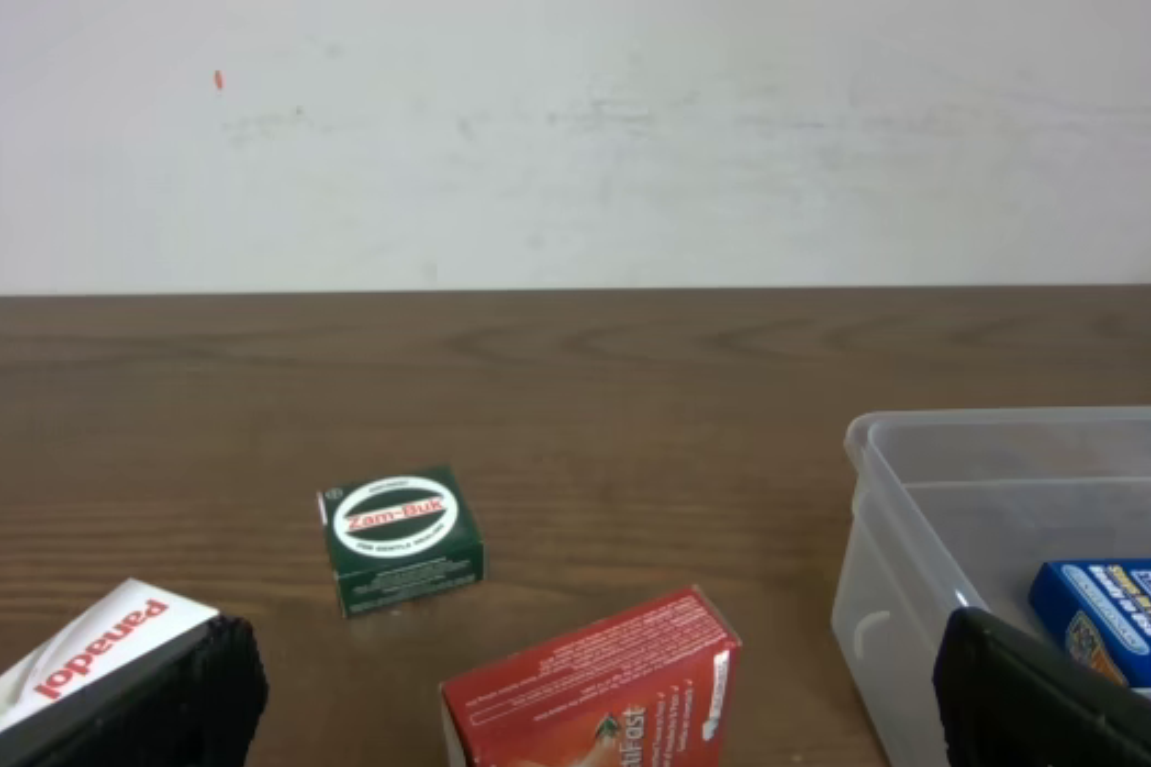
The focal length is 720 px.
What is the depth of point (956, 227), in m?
0.618
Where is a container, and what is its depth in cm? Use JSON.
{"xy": [1000, 491], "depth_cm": 28.7}
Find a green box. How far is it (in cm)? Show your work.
Pixel: (405, 541)
Endpoints: (330, 555), (473, 519)
Apparent size = √((473 - 330)² + (555 - 519)²) = 147 px
Physical size ≈ 6.3 cm
Distance = focal length · physical size / apparent size = 720 · 6.3 / 147 = 30.9 cm
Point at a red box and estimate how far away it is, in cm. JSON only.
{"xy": [589, 715], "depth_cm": 19.5}
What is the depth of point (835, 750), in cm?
26.2
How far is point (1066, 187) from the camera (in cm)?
60.6
